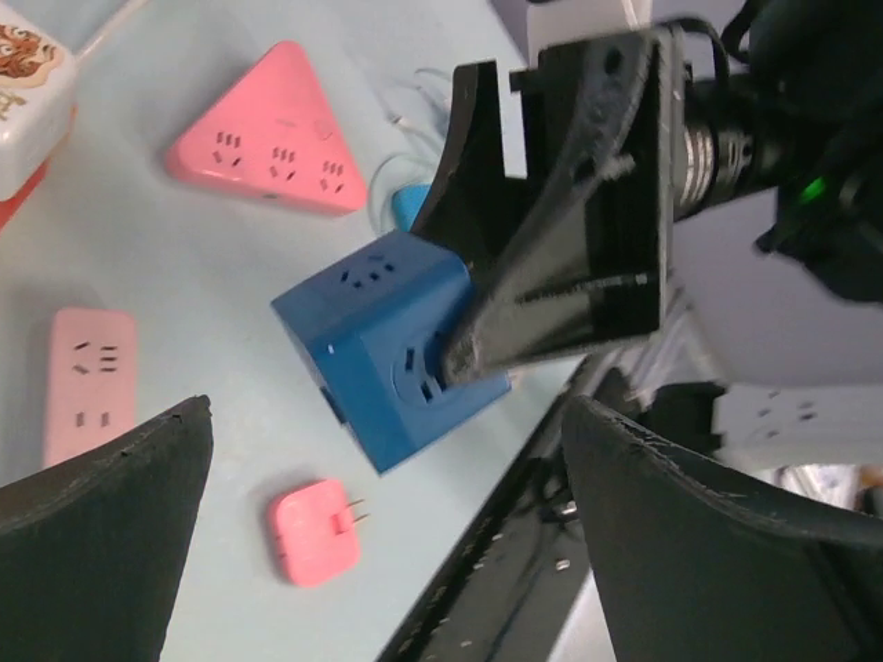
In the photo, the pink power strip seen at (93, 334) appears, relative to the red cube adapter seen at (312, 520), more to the left.
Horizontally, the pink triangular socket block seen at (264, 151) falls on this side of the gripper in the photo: left
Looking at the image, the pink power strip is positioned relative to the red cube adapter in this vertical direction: up.
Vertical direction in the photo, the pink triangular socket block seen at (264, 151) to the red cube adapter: down.
